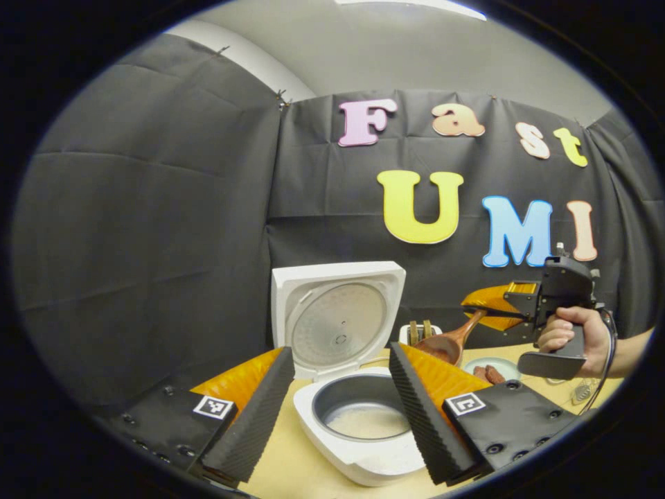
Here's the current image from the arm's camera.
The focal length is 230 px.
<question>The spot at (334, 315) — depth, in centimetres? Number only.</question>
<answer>37.4</answer>
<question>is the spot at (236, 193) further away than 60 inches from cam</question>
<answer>No</answer>
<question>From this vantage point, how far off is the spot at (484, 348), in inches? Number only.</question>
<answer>26.3</answer>
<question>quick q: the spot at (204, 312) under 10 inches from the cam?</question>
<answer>No</answer>
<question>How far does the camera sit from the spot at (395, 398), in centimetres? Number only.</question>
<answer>38.8</answer>
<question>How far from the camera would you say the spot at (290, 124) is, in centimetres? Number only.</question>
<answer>102.8</answer>
